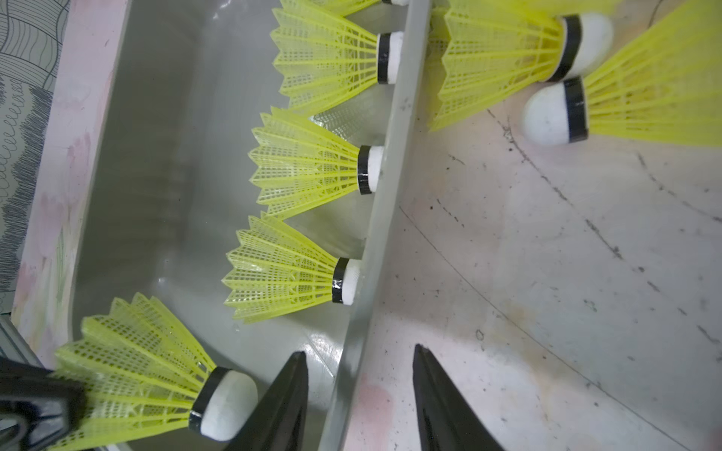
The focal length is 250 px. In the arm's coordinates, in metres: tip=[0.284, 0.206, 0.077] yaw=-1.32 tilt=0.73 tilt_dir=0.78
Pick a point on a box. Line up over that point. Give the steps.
Box: pixel (390, 175)
Spot straight below the gripper: (360, 363)
Error right in the picture ≈ 0.014 m
Error up in the picture ≈ 0.067 m
Picture right, in the arm's axes = (cos(yaw), sin(yaw)) = (cos(-1.32), sin(-1.32)) = (0.248, -0.969)
Picture up, in the arm's axes = (-sin(yaw), cos(yaw)) = (0.969, 0.248)
Move = error right · picture right + error up · picture up = 0.014 · (0.248, -0.969) + 0.067 · (0.969, 0.248) = (0.068, 0.003) m
Goal = tip + move = (0.284, 0.206) + (0.068, 0.003) = (0.352, 0.209) m
Length of the move = √(0.068² + 0.003²) = 0.068 m
Lined up before moving (within 0.02 m)? 0.068 ≥ 0.02, so no
